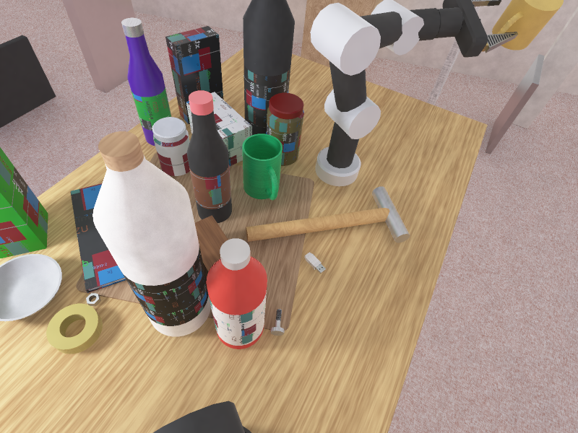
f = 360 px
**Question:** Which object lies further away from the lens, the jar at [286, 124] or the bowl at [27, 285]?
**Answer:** the jar

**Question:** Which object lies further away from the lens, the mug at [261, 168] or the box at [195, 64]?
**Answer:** the box

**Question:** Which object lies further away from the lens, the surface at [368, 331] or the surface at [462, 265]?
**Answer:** the surface at [462, 265]

